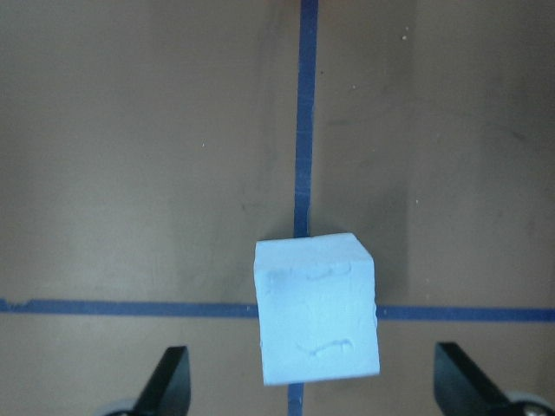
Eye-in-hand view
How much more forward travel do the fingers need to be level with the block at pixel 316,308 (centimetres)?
3.7 cm.
